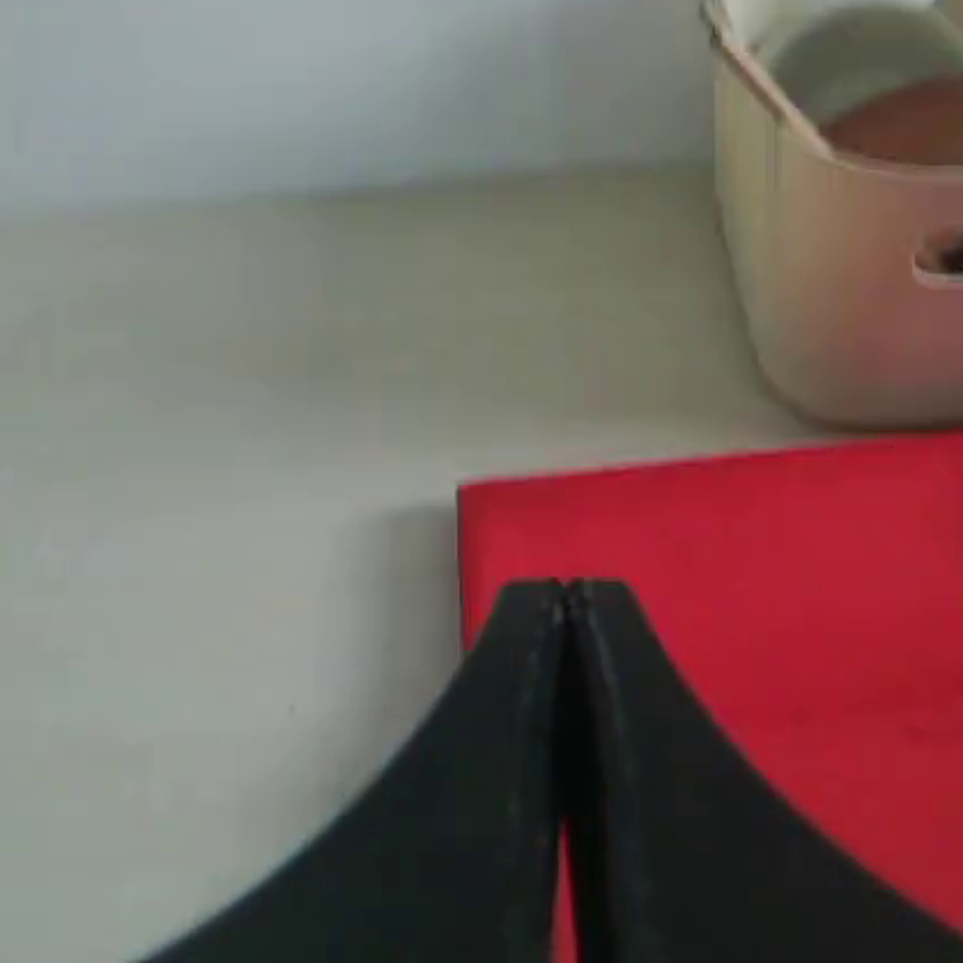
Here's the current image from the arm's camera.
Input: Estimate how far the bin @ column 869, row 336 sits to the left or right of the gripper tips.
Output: It comes to 11.9cm right.
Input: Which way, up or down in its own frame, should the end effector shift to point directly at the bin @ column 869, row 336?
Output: Shift down.
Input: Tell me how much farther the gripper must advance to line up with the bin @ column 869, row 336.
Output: Approx. 31.6cm.
